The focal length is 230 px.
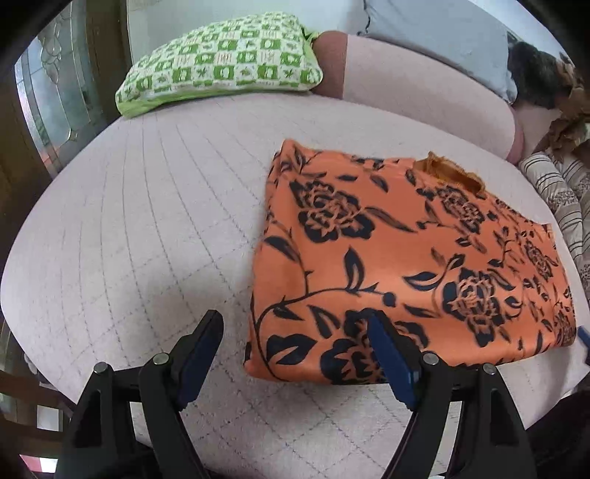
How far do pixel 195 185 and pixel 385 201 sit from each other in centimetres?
20.2

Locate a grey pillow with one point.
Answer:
[442,33]

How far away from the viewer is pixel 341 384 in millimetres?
111

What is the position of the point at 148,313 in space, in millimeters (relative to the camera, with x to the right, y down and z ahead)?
(-115, 48, 147)

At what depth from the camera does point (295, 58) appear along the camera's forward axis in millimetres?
358

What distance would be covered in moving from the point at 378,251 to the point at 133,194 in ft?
0.923

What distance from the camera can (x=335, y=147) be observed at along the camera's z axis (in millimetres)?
296

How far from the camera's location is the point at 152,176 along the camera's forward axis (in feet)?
0.801

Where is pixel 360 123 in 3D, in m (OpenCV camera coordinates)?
(0.127, -0.252, 0.375)

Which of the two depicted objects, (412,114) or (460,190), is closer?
(460,190)

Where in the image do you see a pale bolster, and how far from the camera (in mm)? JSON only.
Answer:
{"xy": [424, 81], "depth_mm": 413}

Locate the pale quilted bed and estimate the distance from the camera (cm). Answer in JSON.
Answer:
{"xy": [147, 221], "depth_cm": 19.9}

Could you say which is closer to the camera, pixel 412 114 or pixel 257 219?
pixel 257 219

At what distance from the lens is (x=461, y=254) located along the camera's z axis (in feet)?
0.538

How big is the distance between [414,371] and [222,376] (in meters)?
0.118

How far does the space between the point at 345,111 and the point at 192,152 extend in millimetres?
335

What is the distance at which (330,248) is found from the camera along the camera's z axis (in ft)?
0.521

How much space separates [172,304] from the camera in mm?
154

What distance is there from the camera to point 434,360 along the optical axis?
2.69 inches
